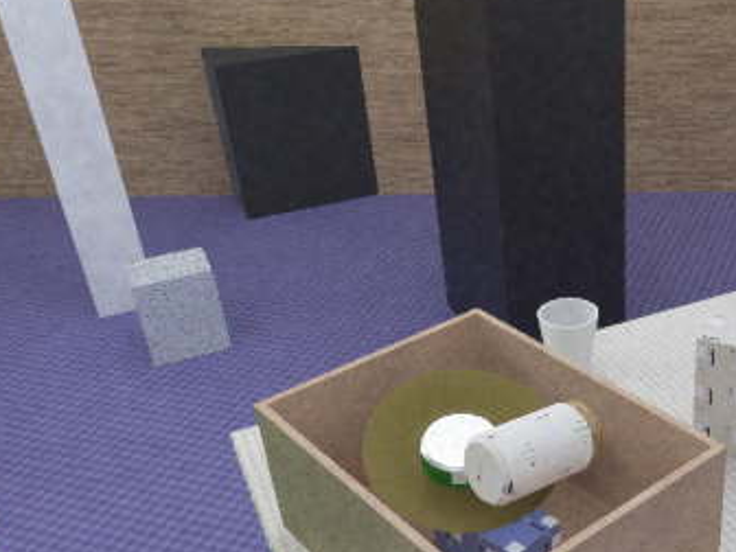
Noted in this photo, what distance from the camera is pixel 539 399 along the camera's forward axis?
1.08 m

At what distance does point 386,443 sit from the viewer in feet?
3.46

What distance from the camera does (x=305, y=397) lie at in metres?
1.10

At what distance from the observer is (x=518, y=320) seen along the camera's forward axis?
257.8cm

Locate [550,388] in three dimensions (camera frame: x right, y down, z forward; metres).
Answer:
(0.208, 0.129, 1.106)

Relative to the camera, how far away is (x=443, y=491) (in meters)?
1.02

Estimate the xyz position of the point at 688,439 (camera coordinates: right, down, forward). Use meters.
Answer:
(0.314, 0.161, 0.920)

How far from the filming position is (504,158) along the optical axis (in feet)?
7.80

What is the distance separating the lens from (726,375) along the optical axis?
3.546ft

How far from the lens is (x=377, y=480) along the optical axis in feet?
3.34
